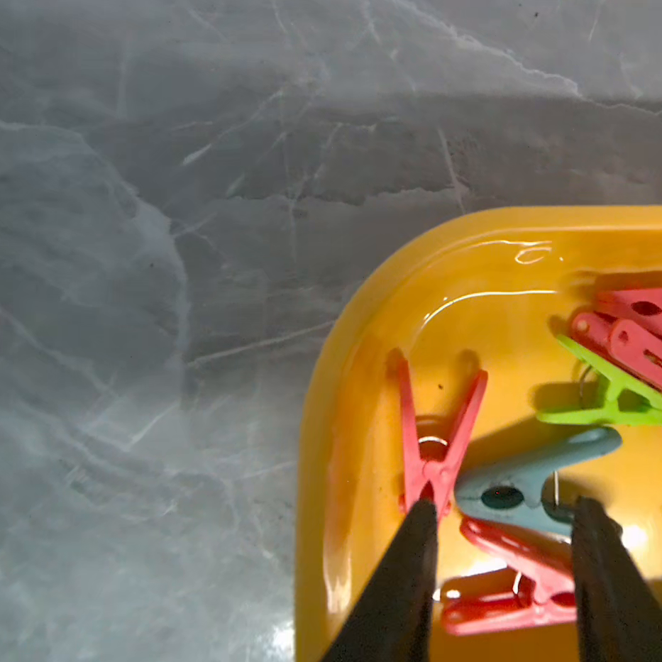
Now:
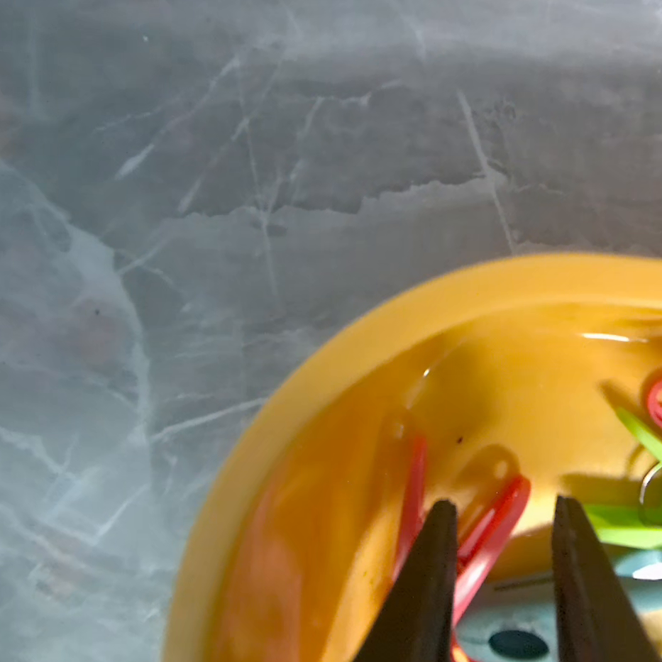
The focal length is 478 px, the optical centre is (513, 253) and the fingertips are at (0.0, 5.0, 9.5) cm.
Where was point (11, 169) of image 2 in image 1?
[95, 153]
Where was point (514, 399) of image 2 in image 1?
[487, 330]
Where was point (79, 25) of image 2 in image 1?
[163, 55]
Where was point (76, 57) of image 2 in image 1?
[158, 77]
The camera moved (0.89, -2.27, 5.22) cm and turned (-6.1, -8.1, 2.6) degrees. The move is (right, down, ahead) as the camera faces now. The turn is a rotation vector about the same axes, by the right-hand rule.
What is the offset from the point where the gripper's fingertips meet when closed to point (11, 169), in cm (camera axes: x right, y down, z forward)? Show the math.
In image 1: (95, 153)
Lens distortion: small
With the camera's turn undone = (95, 153) rotated by (6.1, 8.1, -2.6) degrees = (189, 128)
Disparity in x = 189 - 11 = 178 px
Pixels from centre = 189 - 513 = -324 px
Depth = (focal length · move right - pixels from centre · move ahead) / disparity = (478 · 0.89 - (-324) · 5.22) / 178 = (425.42 - (-1691.28)) / 178 = 2116.7 / 178 = 11.9 cm
Right of the camera = (x - centre x) · depth / focal length = (11 - 513) · 11.9 / 478 = -12.5 cm
Down from the camera = (y - centre y) · depth / focal length = (169 - 253) · 11.9 / 478 = -2.1 cm
From the fingertips = (right, down, depth) - fingertips = (-12.5, -2.1, 11.9) - (0.0, 5.0, 9.5) = (-12.5, -7.1, 2.4) cm
Between the fingers? no
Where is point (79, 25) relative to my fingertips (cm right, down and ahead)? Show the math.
In image 1: (163, 55)
Lens distortion: small
With the camera's turn undone = (163, 55) rotated by (6.1, 8.1, -2.6) degrees = (235, 28)
Disparity in x = 235 - 79 = 156 px
Pixels from centre = 235 - 513 = -278 px
Depth = (focal length · move right - pixels from centre · move ahead) / disparity = (478 · 0.89 - (-278) · 5.22) / 156 = (425.42 - (-1451.16)) / 156 = 1876.58 / 156 = 12.0 cm
Right of the camera ≈ -10.9 cm
Down from the camera ≈ -5.4 cm
From the fingertips = (right, down, depth) - fingertips = (-10.9, -5.4, 12.0) - (0.0, 5.0, 9.5) = (-10.9, -10.4, 2.5) cm
Between the fingers? no
